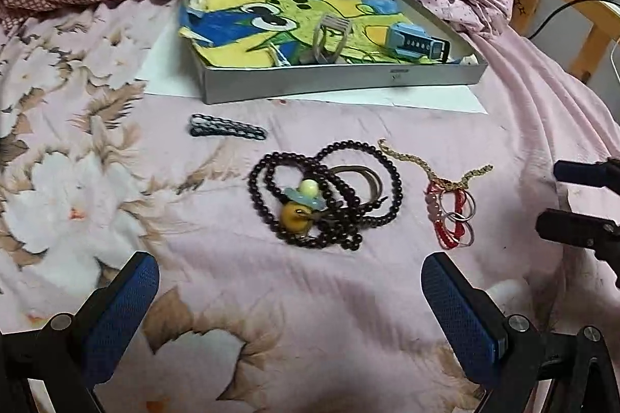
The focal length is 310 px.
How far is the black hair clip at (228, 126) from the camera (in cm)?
22.9
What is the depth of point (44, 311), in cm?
11.2
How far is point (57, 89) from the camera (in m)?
0.22
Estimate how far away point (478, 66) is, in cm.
31.9
